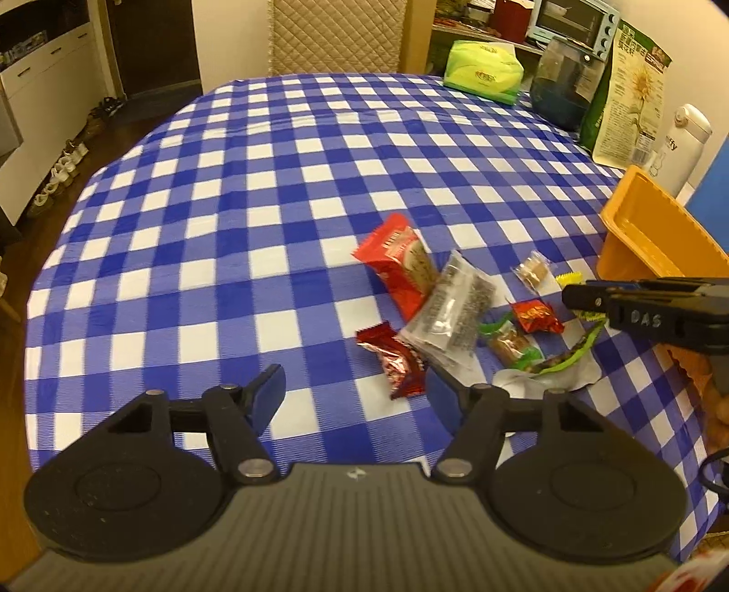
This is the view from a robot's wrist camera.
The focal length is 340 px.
Question: What's smaller in real life, the red packet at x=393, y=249 or the green tissue pack?
Answer: red packet

Question: For horizontal centring in the photo, must the green tissue pack travel left or right?
Answer: left

Question: does moving the green tissue pack to the red packet mean bringing it closer to the camera or farther from the camera?
Answer: closer

Question: On the screen, to get to the green tissue pack, which vertical direction does the red packet need to take?
Answer: up

